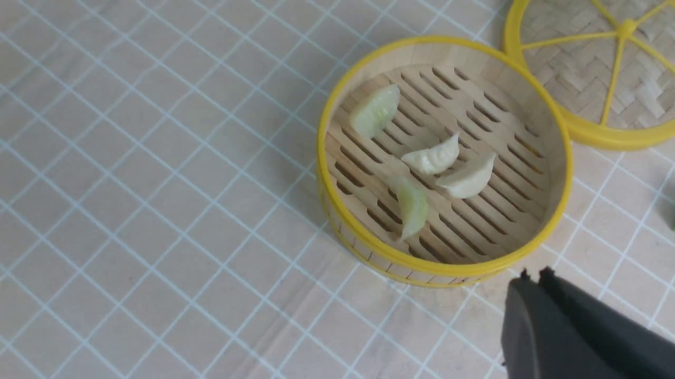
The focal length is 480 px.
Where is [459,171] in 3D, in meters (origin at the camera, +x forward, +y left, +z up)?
(0.450, -0.105, 0.025)

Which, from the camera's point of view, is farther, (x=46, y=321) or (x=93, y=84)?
(x=93, y=84)

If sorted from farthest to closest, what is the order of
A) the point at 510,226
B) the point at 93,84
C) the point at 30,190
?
the point at 93,84
the point at 30,190
the point at 510,226

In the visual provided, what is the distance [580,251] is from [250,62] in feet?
1.291

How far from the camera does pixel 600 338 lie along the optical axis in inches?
3.36

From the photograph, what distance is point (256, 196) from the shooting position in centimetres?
47.4

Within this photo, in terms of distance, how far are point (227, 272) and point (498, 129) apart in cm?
29.6

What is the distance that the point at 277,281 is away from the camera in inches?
17.45

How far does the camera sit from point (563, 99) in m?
0.495

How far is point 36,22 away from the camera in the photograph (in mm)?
543

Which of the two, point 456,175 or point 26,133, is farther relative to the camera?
point 26,133

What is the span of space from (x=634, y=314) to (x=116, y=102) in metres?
0.553

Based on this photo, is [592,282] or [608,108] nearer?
[592,282]

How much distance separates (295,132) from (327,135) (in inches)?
2.46

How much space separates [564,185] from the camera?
412 millimetres

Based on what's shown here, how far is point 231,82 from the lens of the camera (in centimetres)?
52.1

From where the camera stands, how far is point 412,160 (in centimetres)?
45.5

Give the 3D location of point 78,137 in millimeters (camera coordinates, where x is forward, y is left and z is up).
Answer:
(493, 275, 63)

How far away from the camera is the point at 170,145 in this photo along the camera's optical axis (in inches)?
19.37

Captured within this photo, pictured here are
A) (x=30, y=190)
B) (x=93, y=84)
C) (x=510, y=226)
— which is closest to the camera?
(x=510, y=226)

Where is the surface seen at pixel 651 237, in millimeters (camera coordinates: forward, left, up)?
(469, -296, -39)

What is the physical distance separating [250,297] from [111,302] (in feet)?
0.408

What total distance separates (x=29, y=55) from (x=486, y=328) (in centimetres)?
55.7
